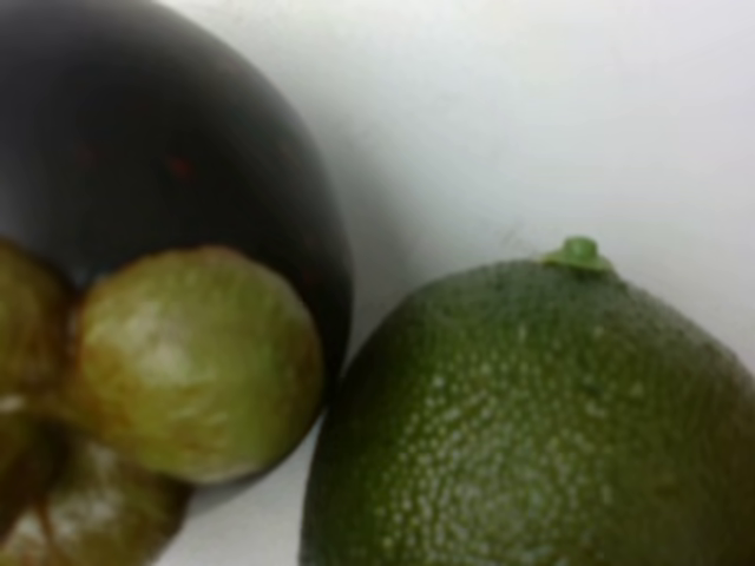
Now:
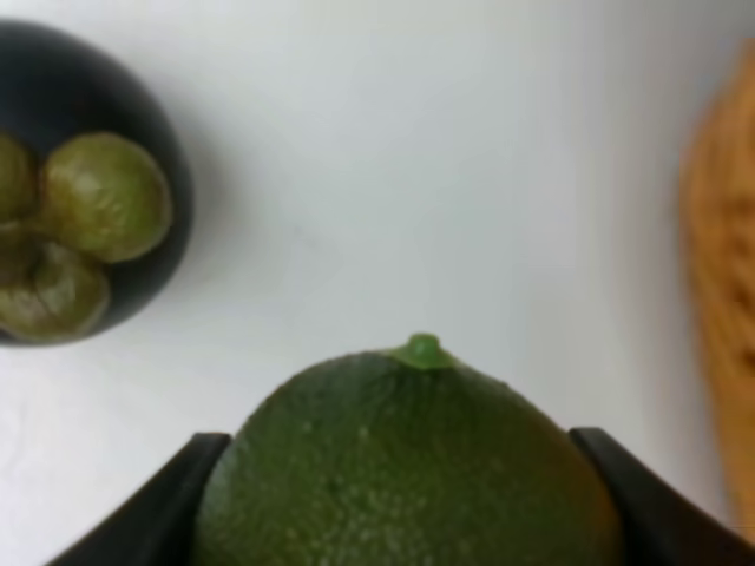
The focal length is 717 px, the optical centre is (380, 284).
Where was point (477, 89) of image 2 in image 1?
out of view
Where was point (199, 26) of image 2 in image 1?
out of view
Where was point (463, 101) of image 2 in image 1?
out of view
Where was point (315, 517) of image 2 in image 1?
moved
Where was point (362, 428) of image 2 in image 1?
moved
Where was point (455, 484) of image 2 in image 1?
moved
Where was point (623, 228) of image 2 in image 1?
out of view
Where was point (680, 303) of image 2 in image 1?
out of view
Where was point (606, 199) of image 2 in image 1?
out of view
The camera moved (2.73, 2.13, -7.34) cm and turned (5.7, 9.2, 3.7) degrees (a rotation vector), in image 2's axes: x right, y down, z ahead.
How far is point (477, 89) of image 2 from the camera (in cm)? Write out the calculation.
In image 1: out of view, so can't triangulate
Depth ~ 19.4 cm
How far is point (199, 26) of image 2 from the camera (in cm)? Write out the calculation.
In image 1: out of view, so can't triangulate
Depth ~ 17.9 cm
